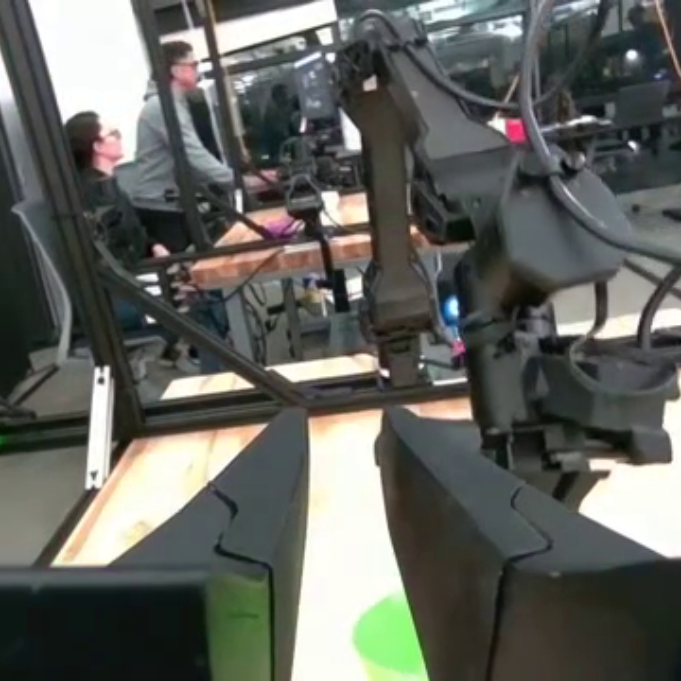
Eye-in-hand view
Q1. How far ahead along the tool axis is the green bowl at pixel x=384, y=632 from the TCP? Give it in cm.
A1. 24.1 cm

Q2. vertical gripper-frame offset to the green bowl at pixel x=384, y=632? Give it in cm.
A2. 29.7 cm down

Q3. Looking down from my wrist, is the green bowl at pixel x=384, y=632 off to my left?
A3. No

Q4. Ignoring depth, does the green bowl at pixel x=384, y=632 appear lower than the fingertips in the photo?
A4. Yes

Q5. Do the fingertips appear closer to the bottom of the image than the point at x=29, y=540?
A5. No

